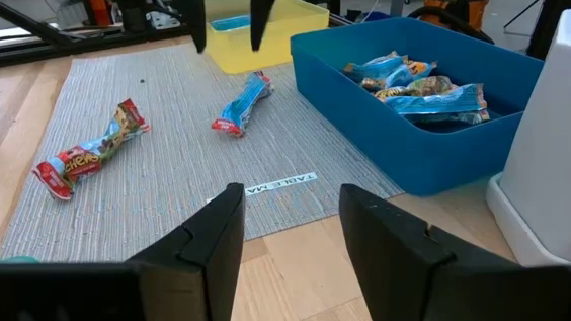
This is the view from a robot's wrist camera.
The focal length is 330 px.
Prompt: The multicoloured bar at x=88, y=154 closer than 10 cm to the fingertips? (yes/no)
Response: no

